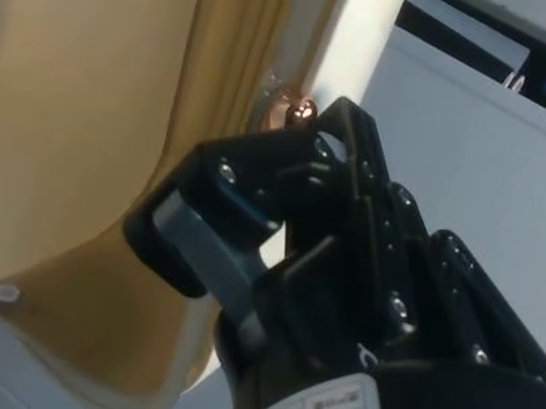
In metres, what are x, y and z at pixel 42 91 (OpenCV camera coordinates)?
(-0.137, -0.067, 0.489)

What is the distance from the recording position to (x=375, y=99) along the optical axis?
1327mm

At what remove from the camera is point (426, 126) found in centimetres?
129.8

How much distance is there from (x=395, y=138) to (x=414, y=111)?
0.05m

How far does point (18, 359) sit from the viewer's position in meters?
1.39

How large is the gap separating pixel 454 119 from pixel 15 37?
907 millimetres

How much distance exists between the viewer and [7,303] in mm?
381

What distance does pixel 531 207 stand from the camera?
1.23m

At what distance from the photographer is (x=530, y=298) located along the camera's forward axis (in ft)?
3.98

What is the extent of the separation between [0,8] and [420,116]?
909 millimetres

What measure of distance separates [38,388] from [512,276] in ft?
2.60

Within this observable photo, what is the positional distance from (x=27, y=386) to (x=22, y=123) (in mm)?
997

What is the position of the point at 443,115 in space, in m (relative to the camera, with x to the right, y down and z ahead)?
(0.262, -0.136, 1.293)

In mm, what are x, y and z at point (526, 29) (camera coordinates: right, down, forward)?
(533, -369, 1808)

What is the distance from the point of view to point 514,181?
1248 mm

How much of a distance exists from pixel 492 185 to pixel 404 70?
0.749ft

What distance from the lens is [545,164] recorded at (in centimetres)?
124.0

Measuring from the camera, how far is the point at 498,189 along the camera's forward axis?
4.107 ft
